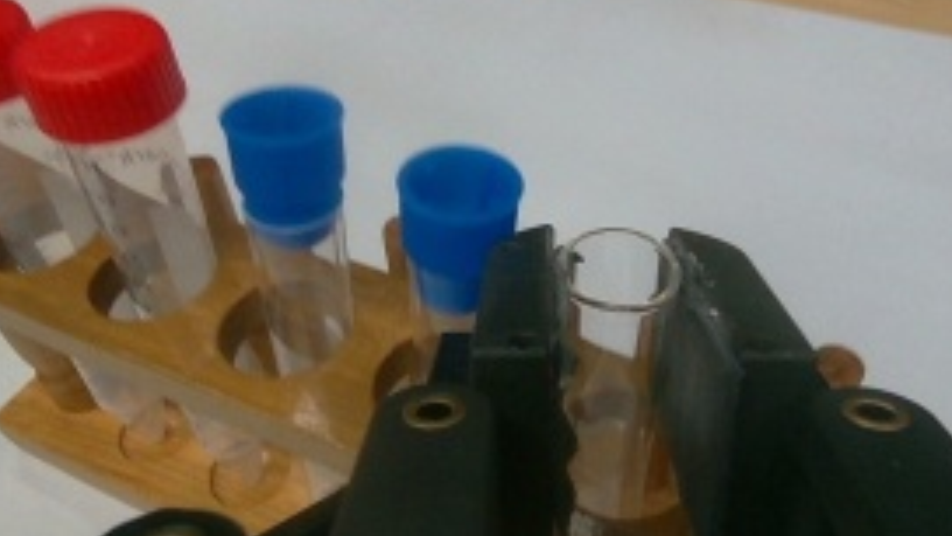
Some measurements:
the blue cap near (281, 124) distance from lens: 0.11m
